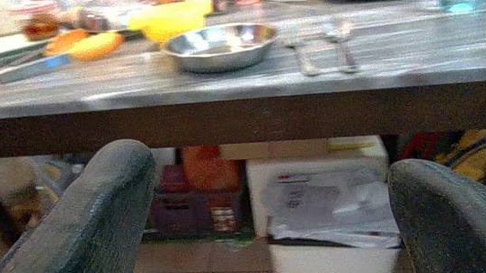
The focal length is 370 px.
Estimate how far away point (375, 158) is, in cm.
99.8
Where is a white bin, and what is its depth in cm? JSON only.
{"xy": [306, 269], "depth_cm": 92.1}
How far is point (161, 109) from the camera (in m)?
0.448
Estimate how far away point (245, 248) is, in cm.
115.9
